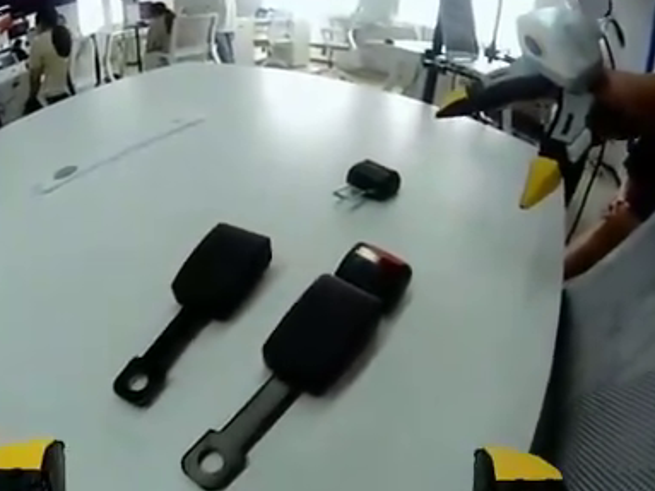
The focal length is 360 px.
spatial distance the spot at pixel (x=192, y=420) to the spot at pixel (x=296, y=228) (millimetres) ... 200
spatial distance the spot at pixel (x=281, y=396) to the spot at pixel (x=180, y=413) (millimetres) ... 62
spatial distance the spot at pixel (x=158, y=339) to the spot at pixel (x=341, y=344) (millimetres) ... 120
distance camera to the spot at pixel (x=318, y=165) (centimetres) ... 44.5
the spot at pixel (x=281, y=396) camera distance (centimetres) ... 20.2
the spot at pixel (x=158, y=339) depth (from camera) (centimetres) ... 21.4
